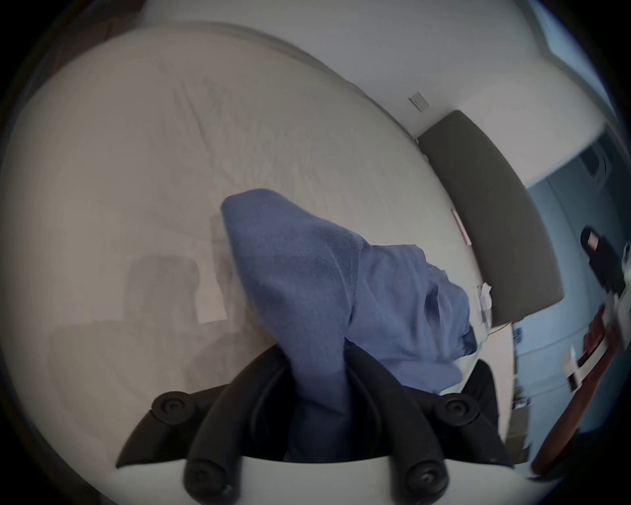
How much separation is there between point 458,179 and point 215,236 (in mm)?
1381

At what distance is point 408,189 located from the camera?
405 millimetres

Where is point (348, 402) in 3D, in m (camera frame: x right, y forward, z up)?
(0.015, 0.067, -0.068)

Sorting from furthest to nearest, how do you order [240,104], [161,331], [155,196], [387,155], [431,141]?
[431,141], [387,155], [240,104], [155,196], [161,331]

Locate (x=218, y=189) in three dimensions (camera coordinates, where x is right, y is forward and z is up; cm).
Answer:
(-7.6, 12.7, 4.9)

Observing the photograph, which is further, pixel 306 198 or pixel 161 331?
pixel 306 198

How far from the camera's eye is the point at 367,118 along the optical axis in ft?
1.674

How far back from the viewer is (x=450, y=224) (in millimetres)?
622

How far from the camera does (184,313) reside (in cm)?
8.5

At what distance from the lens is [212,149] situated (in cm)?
13.6

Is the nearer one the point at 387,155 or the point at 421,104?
the point at 387,155

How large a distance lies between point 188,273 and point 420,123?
1.736 meters

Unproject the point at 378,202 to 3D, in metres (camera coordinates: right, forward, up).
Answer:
(0.096, 0.270, 0.079)

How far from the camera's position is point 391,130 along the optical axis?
0.694 m

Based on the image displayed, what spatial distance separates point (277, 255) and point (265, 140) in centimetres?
16.1

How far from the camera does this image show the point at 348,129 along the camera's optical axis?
340 mm

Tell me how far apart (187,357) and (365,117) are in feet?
2.339

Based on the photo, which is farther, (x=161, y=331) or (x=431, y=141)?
(x=431, y=141)

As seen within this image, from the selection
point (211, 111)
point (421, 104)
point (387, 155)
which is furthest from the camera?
point (421, 104)

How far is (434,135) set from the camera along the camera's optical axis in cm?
108.0

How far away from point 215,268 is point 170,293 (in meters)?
0.032

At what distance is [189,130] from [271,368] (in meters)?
0.206

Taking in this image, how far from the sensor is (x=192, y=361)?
7.6cm
